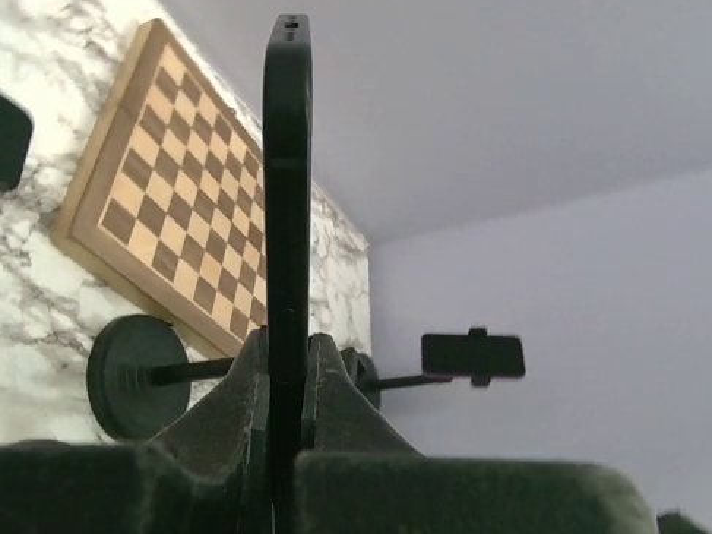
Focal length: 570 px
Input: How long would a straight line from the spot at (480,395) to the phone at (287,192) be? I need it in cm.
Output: 91.8 cm
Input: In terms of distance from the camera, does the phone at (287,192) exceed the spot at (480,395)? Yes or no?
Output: no
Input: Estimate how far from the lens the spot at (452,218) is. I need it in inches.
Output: 42.2 in
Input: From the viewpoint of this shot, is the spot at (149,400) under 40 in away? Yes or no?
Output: yes
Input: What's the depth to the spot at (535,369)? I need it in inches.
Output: 37.0 in
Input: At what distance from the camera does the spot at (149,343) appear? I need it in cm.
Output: 48.2 cm
